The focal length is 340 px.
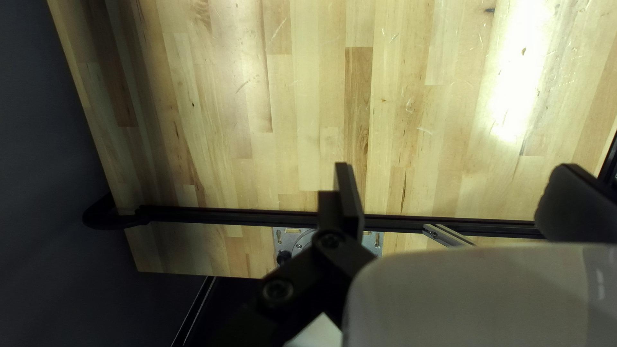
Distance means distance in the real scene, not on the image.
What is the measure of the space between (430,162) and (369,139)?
96 millimetres

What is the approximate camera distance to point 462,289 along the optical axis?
69 millimetres

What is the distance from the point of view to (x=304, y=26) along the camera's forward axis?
1.439 feet

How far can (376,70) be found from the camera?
453 mm

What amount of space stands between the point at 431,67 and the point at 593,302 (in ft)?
1.40

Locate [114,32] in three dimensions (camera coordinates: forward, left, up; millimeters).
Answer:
(470, 267, 200)

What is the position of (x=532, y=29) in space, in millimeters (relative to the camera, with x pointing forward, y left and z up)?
(410, -269, 179)

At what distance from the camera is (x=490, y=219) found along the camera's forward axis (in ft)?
1.76

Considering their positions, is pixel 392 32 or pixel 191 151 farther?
pixel 191 151

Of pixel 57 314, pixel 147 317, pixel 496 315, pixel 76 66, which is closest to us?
pixel 496 315

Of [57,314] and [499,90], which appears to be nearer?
[499,90]

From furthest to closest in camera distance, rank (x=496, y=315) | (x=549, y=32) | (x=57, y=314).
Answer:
1. (x=57, y=314)
2. (x=549, y=32)
3. (x=496, y=315)

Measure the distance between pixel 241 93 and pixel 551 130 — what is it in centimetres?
43.0

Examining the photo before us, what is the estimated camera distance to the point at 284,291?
0.09 meters

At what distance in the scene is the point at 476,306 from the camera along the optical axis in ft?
0.22

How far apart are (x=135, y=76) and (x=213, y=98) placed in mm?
117

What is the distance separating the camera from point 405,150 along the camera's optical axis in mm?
500

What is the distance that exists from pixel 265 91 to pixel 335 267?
421 millimetres

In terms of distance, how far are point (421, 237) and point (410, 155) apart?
0.492 ft

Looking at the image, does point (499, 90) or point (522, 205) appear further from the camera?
point (522, 205)

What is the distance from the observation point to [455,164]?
0.50 meters

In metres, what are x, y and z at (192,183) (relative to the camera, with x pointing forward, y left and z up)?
(0.571, 0.193, -0.009)

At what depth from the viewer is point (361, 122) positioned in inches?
19.22
